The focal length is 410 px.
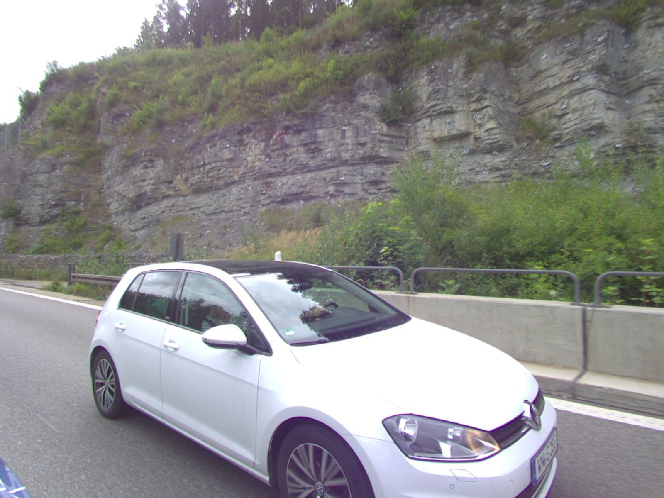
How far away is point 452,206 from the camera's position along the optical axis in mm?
12027

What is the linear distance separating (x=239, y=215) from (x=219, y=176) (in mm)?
3794

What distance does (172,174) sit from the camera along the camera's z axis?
33.1 meters

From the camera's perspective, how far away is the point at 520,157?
27428mm

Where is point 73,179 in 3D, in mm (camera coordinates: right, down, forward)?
(-25015, -6497, 38936)

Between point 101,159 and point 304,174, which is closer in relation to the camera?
point 304,174

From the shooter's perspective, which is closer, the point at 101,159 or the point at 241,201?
the point at 241,201

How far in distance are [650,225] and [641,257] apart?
598mm

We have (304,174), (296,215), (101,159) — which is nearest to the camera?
(296,215)

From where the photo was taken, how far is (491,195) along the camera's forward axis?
12252 millimetres

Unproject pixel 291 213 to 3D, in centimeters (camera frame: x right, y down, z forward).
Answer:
(-278, -237, 2799)

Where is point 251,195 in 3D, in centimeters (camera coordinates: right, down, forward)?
(-584, -374, 2969)

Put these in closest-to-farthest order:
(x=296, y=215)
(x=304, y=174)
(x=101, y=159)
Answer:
(x=296, y=215) < (x=304, y=174) < (x=101, y=159)

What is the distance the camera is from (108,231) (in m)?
36.1

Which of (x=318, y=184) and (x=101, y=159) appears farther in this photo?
(x=101, y=159)

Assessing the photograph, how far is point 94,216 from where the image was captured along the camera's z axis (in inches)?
1470

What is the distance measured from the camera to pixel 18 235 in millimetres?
37459

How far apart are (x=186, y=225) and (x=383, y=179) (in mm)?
15023

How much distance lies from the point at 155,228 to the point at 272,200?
420 inches

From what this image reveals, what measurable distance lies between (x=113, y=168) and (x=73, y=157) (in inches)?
210

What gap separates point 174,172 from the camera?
3315 centimetres

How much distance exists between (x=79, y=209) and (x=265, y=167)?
19823mm

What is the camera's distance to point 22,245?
3657 centimetres
